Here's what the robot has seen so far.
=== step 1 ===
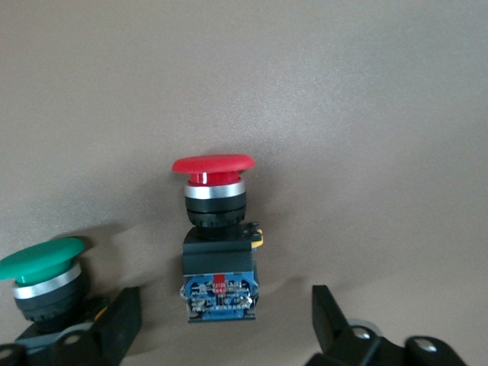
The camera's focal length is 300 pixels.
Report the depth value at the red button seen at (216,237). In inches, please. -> 5.8
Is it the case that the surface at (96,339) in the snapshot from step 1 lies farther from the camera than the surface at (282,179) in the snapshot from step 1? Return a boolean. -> False
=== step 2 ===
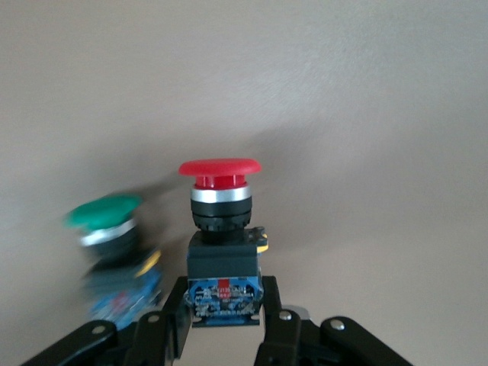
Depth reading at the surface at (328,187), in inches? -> 7.9
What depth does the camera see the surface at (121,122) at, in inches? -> 7.3
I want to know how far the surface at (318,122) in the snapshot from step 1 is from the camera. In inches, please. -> 6.3
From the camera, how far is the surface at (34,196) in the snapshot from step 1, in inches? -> 6.4
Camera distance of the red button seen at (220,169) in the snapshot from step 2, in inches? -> 5.4
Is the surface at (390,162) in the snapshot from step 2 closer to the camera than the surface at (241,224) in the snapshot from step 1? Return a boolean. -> False
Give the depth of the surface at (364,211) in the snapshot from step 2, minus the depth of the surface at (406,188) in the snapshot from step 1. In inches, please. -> 1.6
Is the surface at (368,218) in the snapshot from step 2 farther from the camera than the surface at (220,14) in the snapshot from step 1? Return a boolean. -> True
